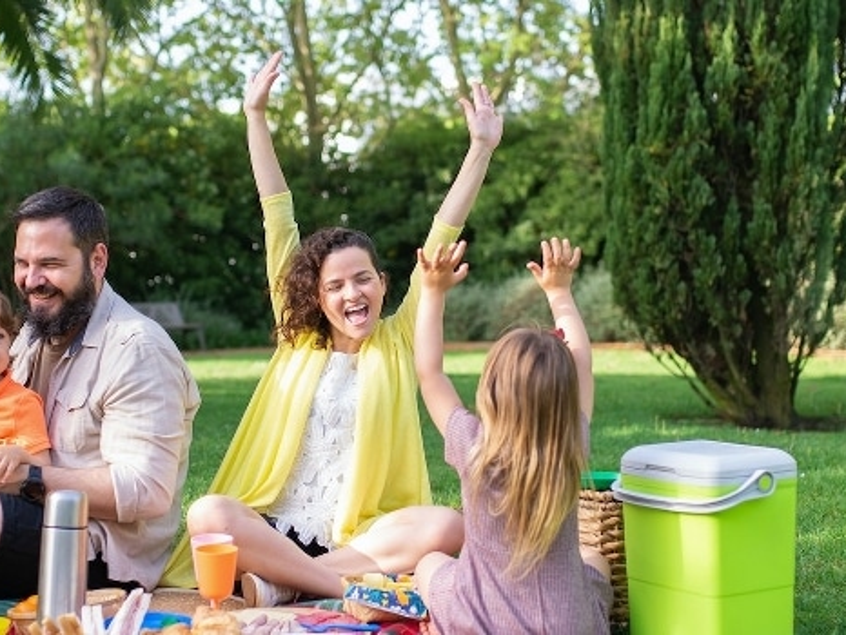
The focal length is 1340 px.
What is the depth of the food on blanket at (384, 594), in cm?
380.9
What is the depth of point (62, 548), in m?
3.453
